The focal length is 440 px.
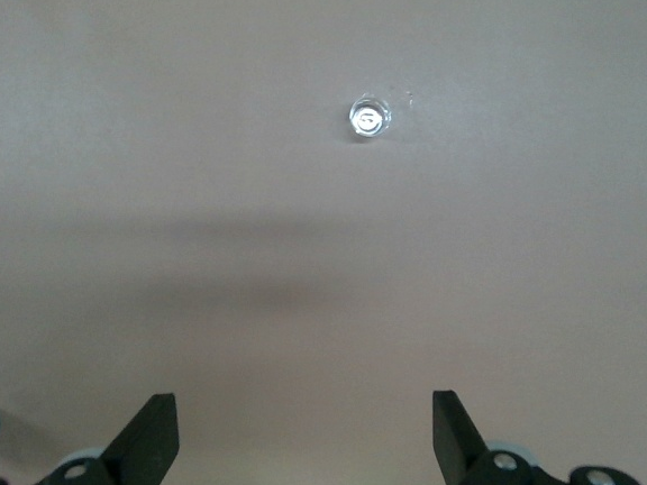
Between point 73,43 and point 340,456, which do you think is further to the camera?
point 340,456

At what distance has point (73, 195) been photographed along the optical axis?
60.1 cm

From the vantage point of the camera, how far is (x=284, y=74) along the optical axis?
556 millimetres

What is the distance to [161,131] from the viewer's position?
0.58m

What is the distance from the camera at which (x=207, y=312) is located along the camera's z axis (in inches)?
24.51

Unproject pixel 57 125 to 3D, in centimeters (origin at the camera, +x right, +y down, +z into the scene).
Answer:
(-35.5, -15.7, 58.4)

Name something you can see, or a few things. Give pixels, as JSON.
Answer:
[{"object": "tiny clear glass cup", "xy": [368, 118]}]

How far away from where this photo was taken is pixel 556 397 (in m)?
0.62

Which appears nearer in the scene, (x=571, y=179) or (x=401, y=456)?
(x=571, y=179)

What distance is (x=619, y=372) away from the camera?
606 mm

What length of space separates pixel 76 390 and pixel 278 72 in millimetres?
548

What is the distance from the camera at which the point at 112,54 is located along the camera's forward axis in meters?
0.56

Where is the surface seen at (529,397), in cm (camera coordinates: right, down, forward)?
(29.9, 22.6, 62.1)

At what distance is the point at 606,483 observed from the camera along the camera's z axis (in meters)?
0.09

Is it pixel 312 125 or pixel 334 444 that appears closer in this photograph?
pixel 312 125

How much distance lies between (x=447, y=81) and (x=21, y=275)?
646mm

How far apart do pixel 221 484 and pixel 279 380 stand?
0.20 meters

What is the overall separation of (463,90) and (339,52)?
16.5 cm
